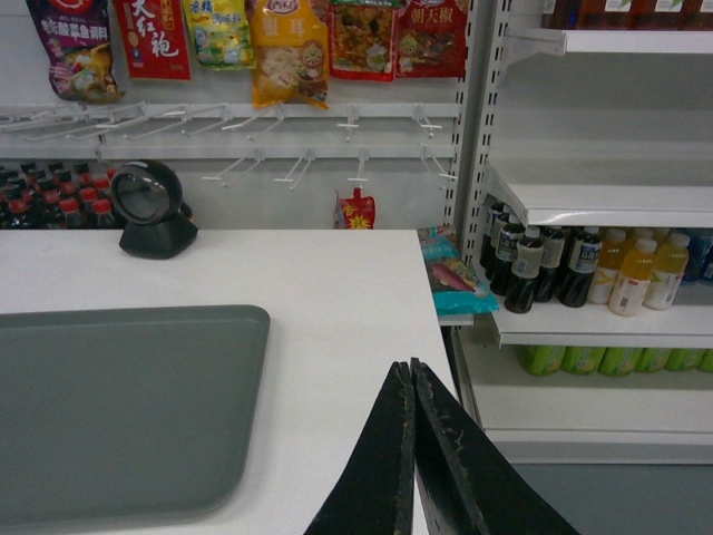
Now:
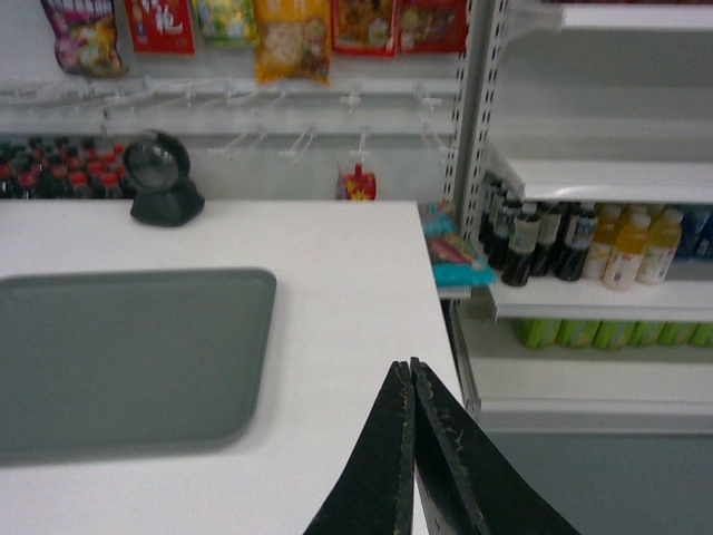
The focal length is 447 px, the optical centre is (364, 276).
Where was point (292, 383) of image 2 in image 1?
[286, 436]
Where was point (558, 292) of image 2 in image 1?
[563, 318]
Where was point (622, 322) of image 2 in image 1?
[628, 348]
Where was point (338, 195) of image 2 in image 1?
[336, 220]
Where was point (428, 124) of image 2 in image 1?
[427, 148]
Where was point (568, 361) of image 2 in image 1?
[574, 388]
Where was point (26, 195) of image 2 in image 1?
[16, 223]
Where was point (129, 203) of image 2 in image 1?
[119, 233]
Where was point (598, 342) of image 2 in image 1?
[605, 368]
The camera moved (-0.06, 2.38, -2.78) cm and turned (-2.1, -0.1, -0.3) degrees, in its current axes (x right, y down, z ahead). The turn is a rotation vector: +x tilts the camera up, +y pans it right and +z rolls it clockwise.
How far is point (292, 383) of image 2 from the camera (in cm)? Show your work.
Same point in image 1: (286, 436)
Lens distortion: small
With the camera's turn undone = (286, 436) rotated by (2.1, 0.1, 0.3) degrees = (287, 417)
Shift in y = 417 - 383 = 34 px
Pixels from centre = 417 - 276 = 141 px
Depth = (focal length * move down - pixels from centre * move ahead) / shift = (447 * 2.38 - 141 * (-2.78)) / 34 = (1063.86 - (-391.98)) / 34 = 1455.84 / 34 = 42.8 cm
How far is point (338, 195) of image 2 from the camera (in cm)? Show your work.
Same point in image 1: (336, 220)
Lens distortion: small
With the camera's turn undone = (336, 220) rotated by (2.1, 0.1, 0.3) degrees = (337, 203)
Shift in y = 203 - 195 = 8 px, too small to triangulate
Depth by eye ~ 121.1 cm
